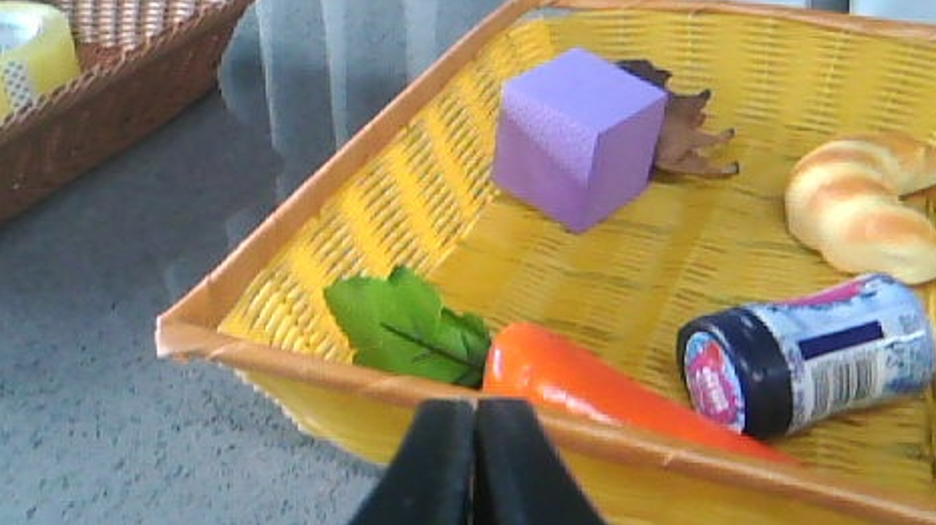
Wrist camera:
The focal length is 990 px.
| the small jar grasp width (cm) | 4 |
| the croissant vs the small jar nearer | small jar |
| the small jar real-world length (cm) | 9 |
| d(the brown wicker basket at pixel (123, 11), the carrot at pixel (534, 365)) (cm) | 49 |
